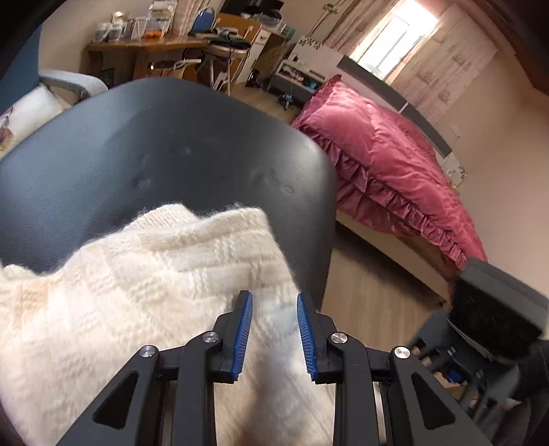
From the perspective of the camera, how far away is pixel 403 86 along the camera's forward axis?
5.413 ft

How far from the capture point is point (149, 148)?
24.1cm

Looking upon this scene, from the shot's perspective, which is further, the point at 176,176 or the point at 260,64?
the point at 260,64

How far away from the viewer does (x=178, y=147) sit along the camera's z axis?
10.35 inches

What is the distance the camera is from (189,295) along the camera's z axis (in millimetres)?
106

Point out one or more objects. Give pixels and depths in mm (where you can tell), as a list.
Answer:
- cluttered wooden desk [148, 51]
- ruffled pink-red quilt [388, 172]: 718 mm
- bright window [395, 41]

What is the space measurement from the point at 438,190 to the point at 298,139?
895mm

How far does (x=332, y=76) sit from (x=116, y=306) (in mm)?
2720

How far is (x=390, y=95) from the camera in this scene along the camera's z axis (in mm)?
1798

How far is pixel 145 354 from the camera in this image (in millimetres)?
59

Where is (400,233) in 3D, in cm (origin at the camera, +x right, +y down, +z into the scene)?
(59.6, -3.5, 86.9)

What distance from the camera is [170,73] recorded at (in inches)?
27.55

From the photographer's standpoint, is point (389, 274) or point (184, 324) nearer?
point (184, 324)

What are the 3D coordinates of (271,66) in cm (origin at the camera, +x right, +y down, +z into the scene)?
(-2.0, -206.3, 186.8)

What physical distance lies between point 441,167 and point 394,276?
1704 mm

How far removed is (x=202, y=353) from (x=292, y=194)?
0.901 feet

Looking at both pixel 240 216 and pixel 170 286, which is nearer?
pixel 170 286

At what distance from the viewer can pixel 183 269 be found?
11.1cm
